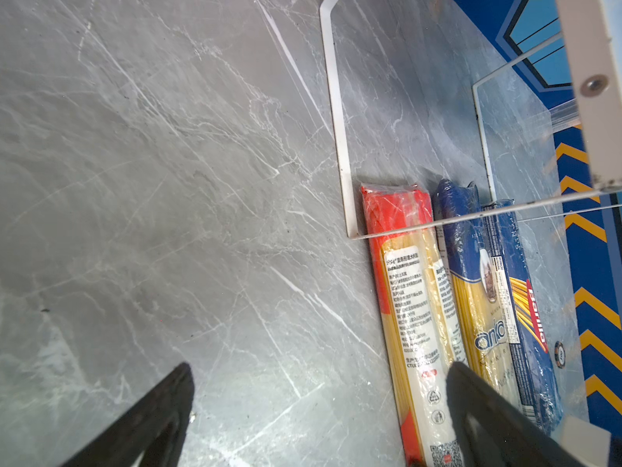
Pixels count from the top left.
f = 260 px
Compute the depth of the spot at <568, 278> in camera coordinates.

51.6 cm

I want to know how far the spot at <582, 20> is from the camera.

9.6 cm

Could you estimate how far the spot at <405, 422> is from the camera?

22.5 cm

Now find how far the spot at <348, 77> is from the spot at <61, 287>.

26.1 cm

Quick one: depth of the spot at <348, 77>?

25.3 cm

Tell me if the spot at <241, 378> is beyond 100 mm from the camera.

yes

